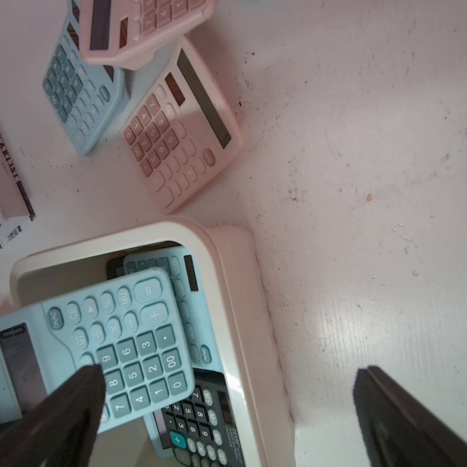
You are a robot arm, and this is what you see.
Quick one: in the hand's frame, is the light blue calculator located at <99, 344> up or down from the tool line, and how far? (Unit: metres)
down: 0.101 metres

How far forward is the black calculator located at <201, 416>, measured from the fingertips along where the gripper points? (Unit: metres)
0.111 metres

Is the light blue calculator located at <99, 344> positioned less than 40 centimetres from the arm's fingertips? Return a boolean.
true

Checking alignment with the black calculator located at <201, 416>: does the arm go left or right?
left

